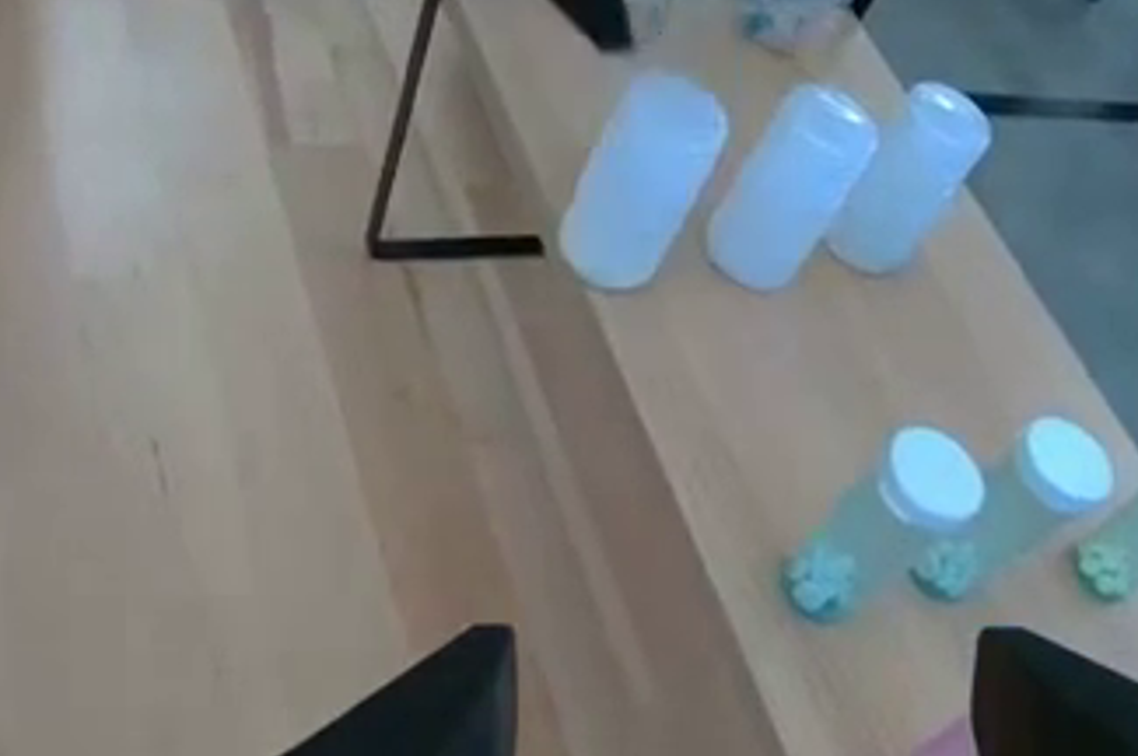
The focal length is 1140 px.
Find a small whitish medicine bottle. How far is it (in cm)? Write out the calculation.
Pixel: (915, 498)
Opposite edges: (845, 494), (909, 559)
Size in pixels = sqrt((909 - 845)^2 + (559 - 494)^2) = 91 px
True size: about 2.3 cm
Distance = focal length * true size / size in pixels = 1140 * 2.3 / 91 = 28.8 cm
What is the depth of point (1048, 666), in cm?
9.5
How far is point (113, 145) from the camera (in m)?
0.512
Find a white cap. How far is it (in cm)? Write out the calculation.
Pixel: (1062, 460)
Opposite edges: (1026, 429), (1101, 503)
Size in pixels = sqrt((1101 - 1026)^2 + (503 - 429)^2) = 105 px
True size: about 2.7 cm
Distance = focal length * true size / size in pixels = 1140 * 2.7 / 105 = 29.3 cm
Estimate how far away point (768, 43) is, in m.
0.470
